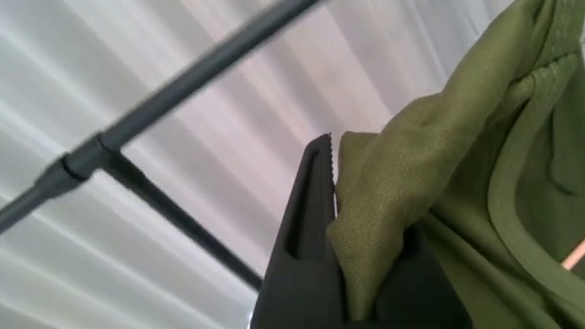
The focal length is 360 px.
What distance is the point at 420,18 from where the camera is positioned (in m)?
0.997

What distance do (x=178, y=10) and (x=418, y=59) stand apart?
69.3 centimetres

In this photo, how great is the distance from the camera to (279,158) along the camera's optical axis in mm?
1174

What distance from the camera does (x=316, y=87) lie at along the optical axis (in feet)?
3.489

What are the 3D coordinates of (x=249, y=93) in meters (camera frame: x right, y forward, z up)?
(-0.121, 1.037, 0.204)

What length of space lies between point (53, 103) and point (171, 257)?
0.647 m

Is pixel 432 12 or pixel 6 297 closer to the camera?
pixel 432 12

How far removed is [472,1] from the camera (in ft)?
3.251

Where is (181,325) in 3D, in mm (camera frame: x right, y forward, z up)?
(-448, 1485, -657)

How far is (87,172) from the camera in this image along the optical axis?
0.366 meters

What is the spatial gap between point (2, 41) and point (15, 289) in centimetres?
86.6

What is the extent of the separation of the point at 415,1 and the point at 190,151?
2.577ft

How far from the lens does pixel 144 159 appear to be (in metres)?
1.087

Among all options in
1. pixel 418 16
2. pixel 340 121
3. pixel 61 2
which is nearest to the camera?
pixel 61 2

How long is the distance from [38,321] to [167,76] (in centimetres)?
108.4

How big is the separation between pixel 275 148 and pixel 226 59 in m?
0.818

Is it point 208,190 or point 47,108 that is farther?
point 208,190

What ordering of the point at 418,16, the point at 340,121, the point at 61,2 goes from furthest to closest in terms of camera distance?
1. the point at 340,121
2. the point at 418,16
3. the point at 61,2

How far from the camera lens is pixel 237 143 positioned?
1.119 metres

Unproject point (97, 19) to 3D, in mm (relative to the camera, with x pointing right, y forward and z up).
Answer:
(-474, 878, 354)

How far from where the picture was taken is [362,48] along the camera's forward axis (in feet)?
3.351

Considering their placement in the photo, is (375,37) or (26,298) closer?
(375,37)

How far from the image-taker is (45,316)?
134.2cm
